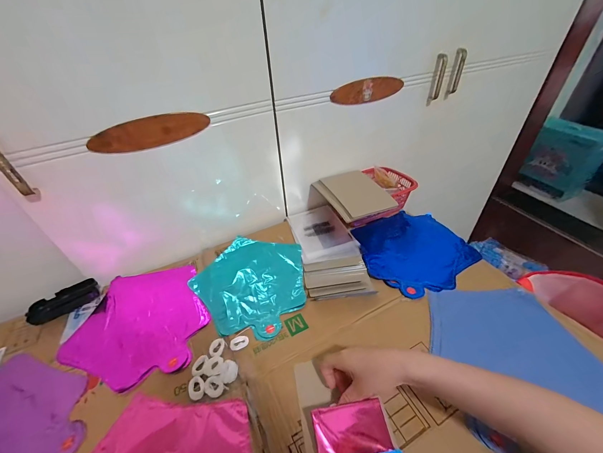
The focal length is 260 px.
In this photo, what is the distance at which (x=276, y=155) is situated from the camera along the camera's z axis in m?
0.601

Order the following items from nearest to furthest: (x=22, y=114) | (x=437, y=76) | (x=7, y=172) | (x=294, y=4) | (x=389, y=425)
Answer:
(x=389, y=425), (x=7, y=172), (x=22, y=114), (x=294, y=4), (x=437, y=76)

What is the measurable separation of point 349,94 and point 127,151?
46.4 centimetres

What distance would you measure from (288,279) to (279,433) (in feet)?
0.798

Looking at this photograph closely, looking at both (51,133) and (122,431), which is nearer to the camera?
(122,431)

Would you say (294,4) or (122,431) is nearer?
(122,431)

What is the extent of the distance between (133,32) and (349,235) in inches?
25.36

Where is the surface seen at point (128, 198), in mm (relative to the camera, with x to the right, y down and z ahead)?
(-358, -58, 539)

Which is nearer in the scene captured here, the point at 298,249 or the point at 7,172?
the point at 7,172

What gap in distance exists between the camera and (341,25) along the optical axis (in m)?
0.584

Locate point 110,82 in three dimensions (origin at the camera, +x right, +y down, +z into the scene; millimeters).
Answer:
(-415, -314, 567)

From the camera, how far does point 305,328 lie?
17.48 inches

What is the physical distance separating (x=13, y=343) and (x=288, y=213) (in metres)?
0.586

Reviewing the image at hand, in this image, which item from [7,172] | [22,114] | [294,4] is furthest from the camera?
[294,4]

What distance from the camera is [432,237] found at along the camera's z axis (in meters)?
0.611

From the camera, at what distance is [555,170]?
1866mm

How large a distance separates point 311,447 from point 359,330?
0.172 m

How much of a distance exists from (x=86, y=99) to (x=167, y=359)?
21.58 inches

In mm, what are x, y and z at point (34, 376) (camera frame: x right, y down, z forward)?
(-419, 235, 409)

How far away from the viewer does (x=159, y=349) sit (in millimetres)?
427

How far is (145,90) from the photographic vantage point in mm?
613

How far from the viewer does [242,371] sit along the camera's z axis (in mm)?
395

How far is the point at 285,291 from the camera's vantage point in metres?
0.500
